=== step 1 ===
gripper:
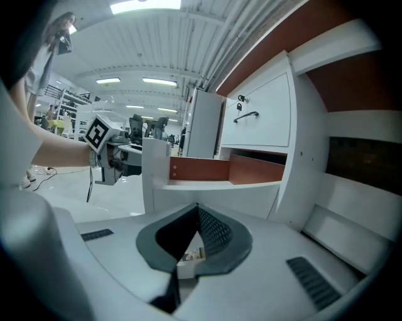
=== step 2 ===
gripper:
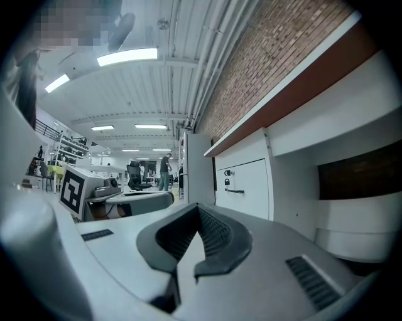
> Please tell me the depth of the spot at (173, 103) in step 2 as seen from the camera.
That's 9.1 ft.
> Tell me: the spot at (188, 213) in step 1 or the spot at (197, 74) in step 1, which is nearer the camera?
Closer: the spot at (188, 213) in step 1
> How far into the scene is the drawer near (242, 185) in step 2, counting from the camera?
It's roughly 0.9 ft from the lens.
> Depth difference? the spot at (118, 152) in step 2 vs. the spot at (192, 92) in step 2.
6.1 ft.
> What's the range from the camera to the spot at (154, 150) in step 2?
That's 14.6 ft.
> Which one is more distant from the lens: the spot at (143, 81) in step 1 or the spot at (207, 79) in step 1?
It would be the spot at (143, 81) in step 1.
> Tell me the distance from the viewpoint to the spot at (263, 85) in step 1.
Roughly 0.6 ft.
